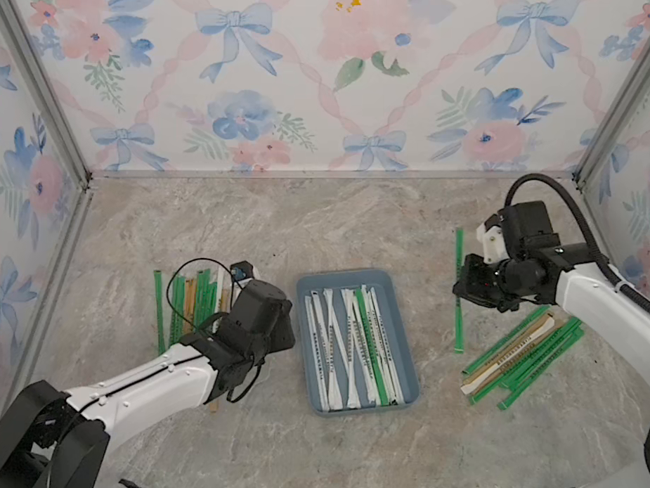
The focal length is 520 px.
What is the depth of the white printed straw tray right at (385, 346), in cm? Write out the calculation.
Edges: (372, 289), (398, 402)
True size ≈ 21.7 cm
Size in pixels = √((398 − 372)² + (402 − 289)²) = 116 px
Distance = focal length × true size / size in pixels = 520 × 21.7 / 116 = 97.3 cm
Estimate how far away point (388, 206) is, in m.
1.178
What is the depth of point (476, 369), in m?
0.936
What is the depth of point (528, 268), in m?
0.665
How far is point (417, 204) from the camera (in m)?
1.187
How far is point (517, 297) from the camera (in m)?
0.769
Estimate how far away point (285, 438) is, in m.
0.859
